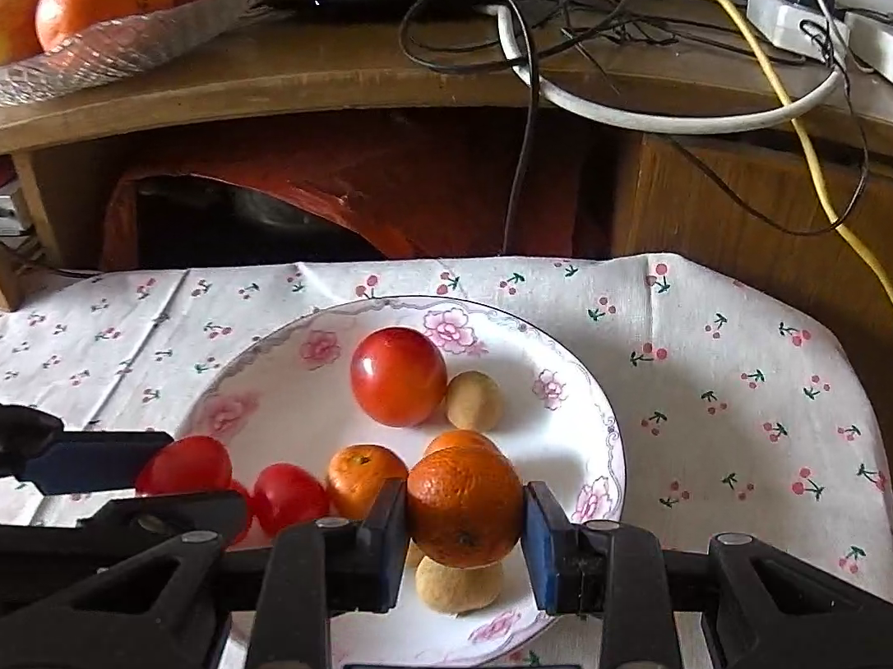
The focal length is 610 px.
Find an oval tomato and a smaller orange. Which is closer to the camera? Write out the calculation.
Oval tomato: at (400, 373), depth ~ 25.2 cm
Smaller orange: at (358, 470), depth ~ 22.7 cm
Depths: 22.7 < 25.2
Closer: smaller orange
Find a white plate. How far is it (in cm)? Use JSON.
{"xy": [281, 403], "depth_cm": 27.6}
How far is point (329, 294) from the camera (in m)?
0.35
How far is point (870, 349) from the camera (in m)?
0.31
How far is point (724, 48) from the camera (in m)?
0.32
